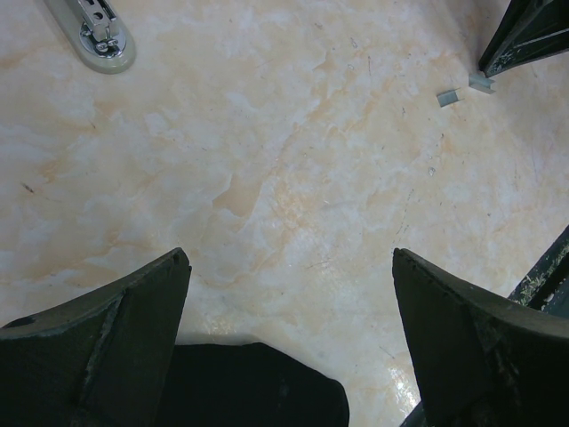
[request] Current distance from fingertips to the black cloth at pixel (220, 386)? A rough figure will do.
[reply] 13 cm
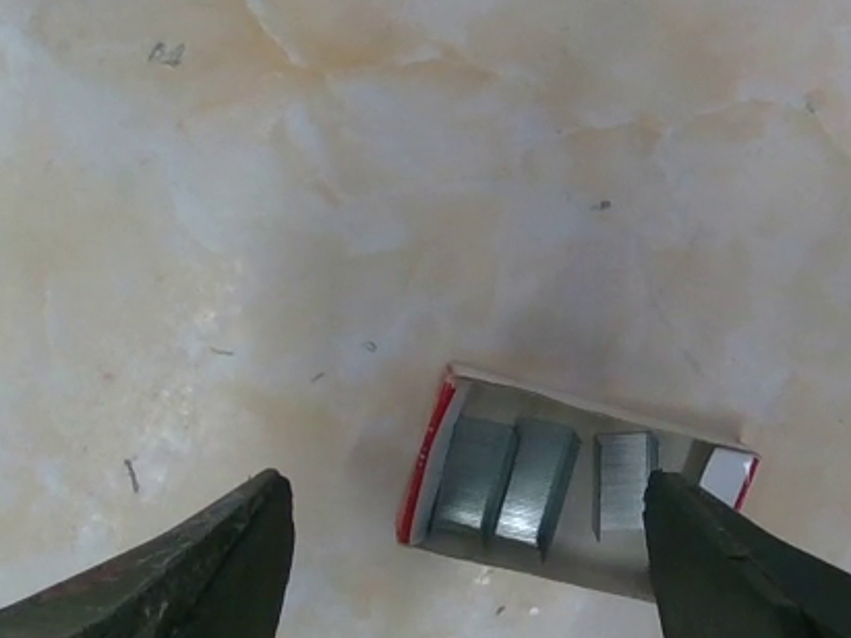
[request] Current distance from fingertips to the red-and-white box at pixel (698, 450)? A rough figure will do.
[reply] 6 cm
